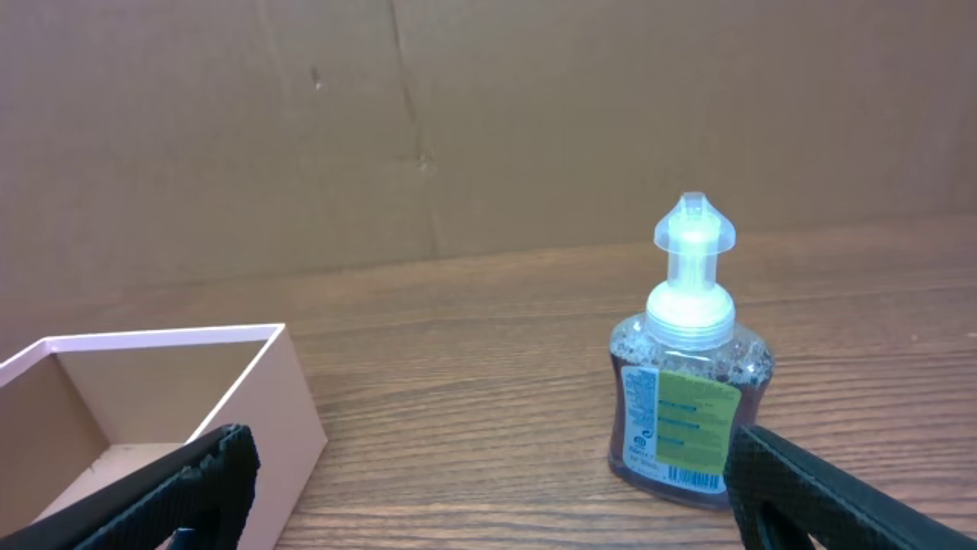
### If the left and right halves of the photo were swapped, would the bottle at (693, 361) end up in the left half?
yes

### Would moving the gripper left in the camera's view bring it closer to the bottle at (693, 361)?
no

